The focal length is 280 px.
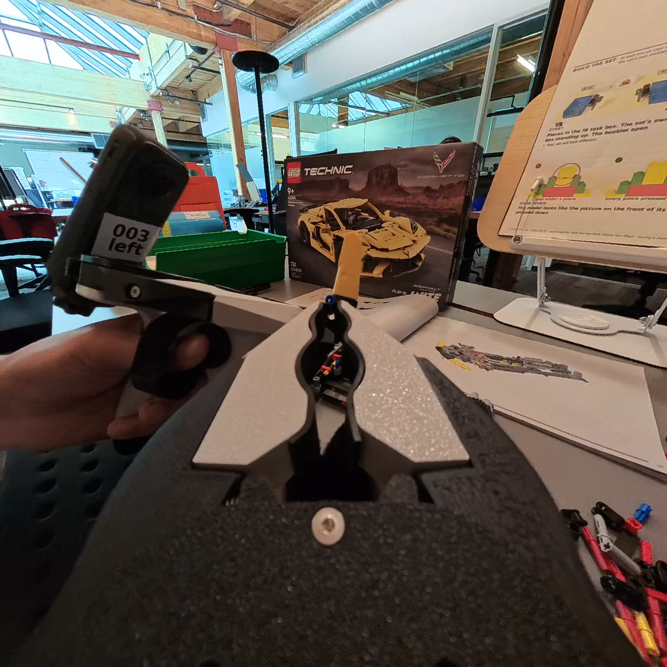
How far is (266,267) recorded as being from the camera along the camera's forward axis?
66.1 cm

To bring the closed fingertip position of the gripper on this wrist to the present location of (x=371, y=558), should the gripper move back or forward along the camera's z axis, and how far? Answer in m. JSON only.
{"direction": "back", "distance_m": 0.107}

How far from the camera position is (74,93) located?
477.5 centimetres

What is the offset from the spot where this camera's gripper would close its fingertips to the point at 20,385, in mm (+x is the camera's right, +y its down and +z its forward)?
(-170, 44, 1)

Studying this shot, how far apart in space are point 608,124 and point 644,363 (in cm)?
30.8

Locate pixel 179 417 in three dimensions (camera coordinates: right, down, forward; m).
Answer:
(-0.041, 0.022, 0.075)

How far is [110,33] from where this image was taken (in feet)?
14.893

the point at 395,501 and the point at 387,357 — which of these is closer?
the point at 395,501

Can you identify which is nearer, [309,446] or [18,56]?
[309,446]

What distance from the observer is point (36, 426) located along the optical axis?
0.163m

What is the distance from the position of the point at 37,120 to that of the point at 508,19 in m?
6.894

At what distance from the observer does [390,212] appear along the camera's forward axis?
1.662 ft

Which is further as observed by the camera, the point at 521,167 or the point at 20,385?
the point at 521,167

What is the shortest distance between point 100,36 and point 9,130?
6.879 feet

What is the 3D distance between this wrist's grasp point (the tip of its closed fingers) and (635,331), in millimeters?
532

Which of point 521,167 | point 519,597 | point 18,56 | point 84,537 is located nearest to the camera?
point 519,597

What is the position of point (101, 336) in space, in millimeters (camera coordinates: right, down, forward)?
(-129, 2, 155)

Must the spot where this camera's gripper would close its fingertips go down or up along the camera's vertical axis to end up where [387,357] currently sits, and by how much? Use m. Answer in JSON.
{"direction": "down", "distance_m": 0.024}

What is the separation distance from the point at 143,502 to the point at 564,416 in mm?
343

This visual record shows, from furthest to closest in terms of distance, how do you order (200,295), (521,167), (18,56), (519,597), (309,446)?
(18,56) > (521,167) > (200,295) > (309,446) > (519,597)

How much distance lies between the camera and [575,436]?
249 mm

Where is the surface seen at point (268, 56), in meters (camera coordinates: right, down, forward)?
(-0.552, -2.347, 2.371)

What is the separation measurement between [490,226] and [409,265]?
0.455ft

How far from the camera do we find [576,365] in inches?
13.71

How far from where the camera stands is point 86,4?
3403 millimetres

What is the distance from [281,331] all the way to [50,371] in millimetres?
143

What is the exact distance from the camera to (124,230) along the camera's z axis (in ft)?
0.608
